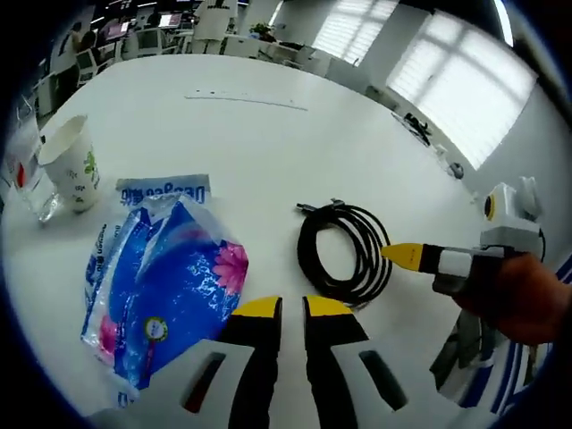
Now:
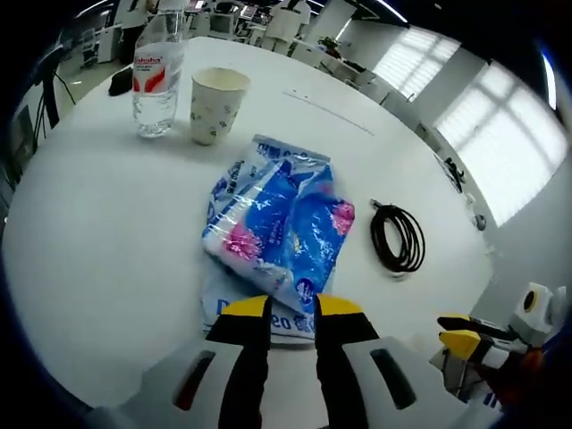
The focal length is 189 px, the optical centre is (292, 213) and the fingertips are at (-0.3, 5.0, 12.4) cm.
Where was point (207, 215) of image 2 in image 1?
[86, 308]
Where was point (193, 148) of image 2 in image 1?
[75, 220]
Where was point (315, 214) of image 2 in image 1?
[191, 271]
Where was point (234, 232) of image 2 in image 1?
[103, 326]
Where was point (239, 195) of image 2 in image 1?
[104, 272]
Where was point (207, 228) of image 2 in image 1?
[85, 326]
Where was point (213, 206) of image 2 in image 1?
[87, 293]
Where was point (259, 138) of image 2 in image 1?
[121, 183]
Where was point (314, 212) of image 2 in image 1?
[189, 269]
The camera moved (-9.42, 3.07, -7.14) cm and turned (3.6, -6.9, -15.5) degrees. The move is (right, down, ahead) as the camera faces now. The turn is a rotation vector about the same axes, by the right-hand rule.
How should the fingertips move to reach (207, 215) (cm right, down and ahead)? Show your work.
In image 1: (86, 308)
Lens distortion: too large to triangulate
Depth ~ 14.9 cm
Right of the camera ~ -7.2 cm
Down from the camera ~ 0.2 cm
From the fingertips = (right, down, depth) - fingertips = (-7.2, 0.2, 14.9) - (-0.3, 5.0, 12.4) = (-6.9, -4.8, 2.5) cm
Would the fingertips close on that exact spot? no
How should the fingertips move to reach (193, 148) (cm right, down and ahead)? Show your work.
In image 1: (75, 220)
Lens distortion: too large to triangulate
Depth ~ 19.0 cm
Right of the camera ~ -11.6 cm
Down from the camera ~ -7.6 cm
From the fingertips = (right, down, depth) - fingertips = (-11.6, -7.6, 19.0) - (-0.3, 5.0, 12.4) = (-11.3, -12.6, 6.6) cm
Would the fingertips close on that exact spot? no
